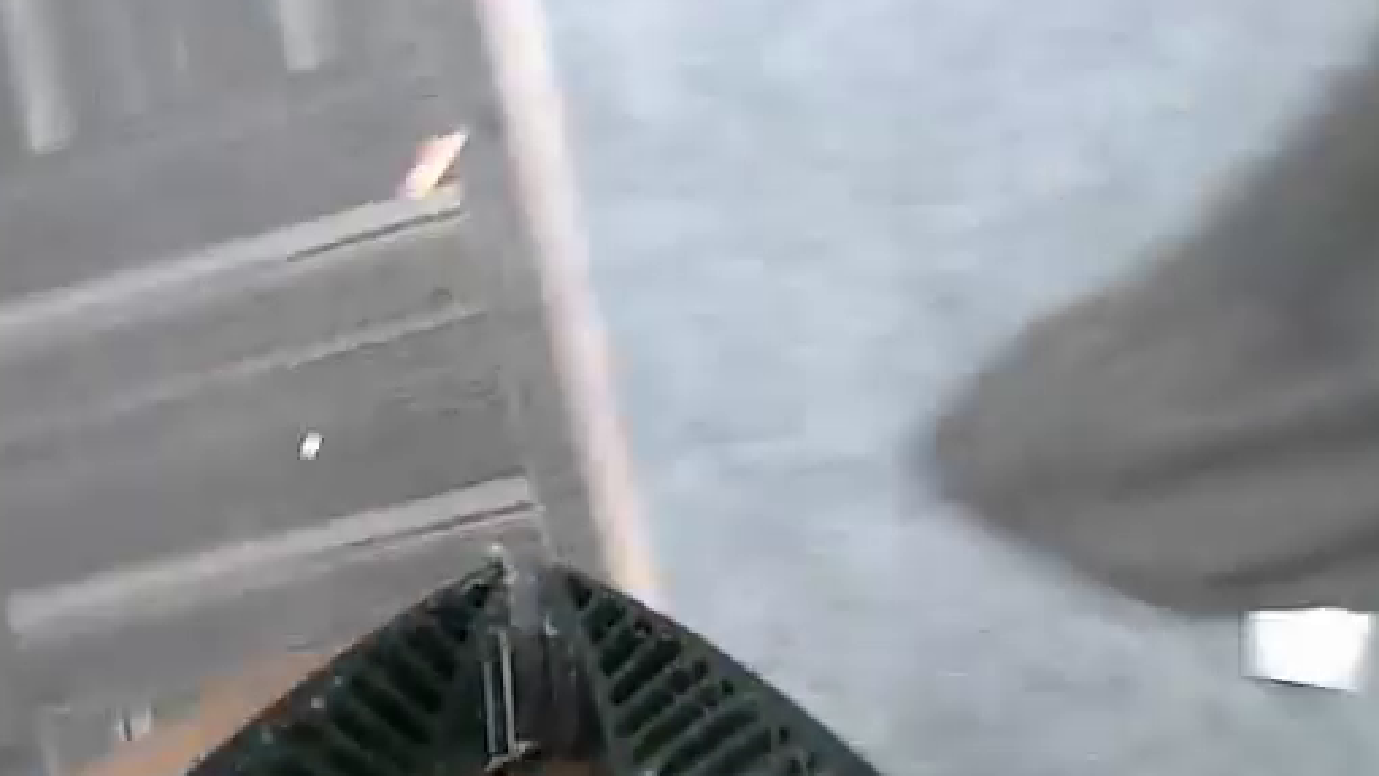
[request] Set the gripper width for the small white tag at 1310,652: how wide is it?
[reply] 1.3 cm
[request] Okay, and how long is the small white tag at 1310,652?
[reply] It's about 2.1 cm long.
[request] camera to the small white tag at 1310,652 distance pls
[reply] Close to 21.5 cm.
